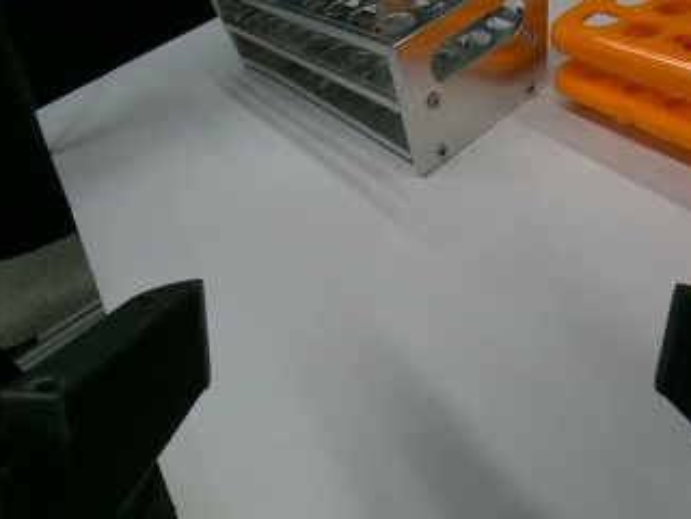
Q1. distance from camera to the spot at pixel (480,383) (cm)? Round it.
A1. about 17 cm

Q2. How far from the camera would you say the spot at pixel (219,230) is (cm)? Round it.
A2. about 28 cm

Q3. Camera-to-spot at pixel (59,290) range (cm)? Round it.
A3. about 141 cm

